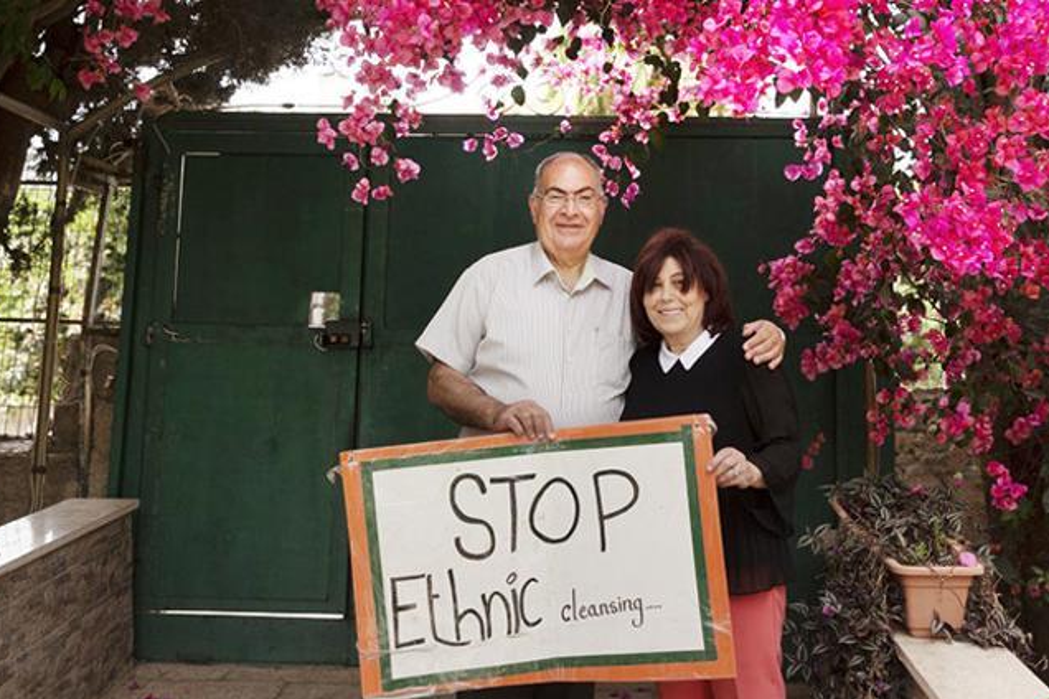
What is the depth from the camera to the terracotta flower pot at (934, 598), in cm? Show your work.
Edges: (886, 567), (984, 567)
Physical span parallel to the image plane: about 26.7 cm
Span in pixels = 984 - 886 = 98 px
Focal length: about 830 px
Depth = focal length * physical span / span in pixels = 830 * 26.7 / 98 = 226.1 cm
